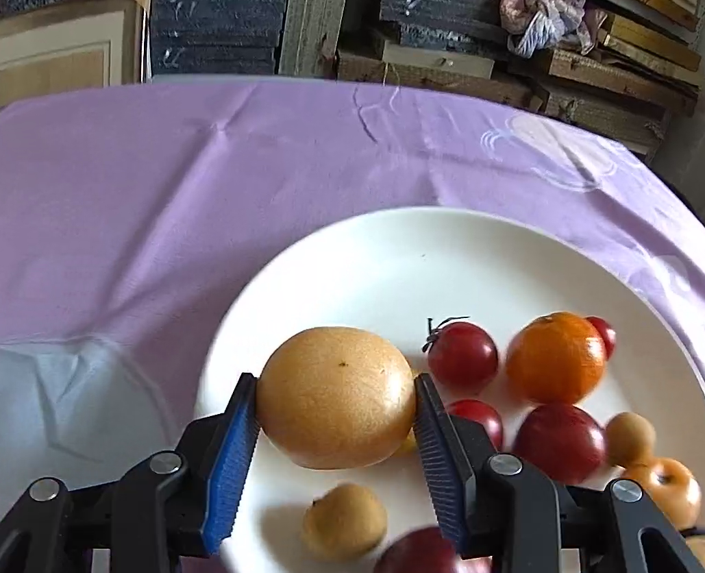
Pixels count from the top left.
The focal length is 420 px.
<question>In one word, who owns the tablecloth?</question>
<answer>Unknown</answer>
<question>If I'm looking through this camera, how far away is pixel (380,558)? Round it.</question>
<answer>11 centimetres</answer>
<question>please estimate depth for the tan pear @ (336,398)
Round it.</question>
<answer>10 centimetres</answer>
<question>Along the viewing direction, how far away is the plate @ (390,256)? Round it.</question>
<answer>23 centimetres</answer>
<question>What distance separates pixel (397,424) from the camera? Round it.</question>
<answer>11 centimetres</answer>
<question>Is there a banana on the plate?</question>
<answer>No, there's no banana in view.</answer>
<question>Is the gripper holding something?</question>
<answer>Yes, a round tan fruit.</answer>
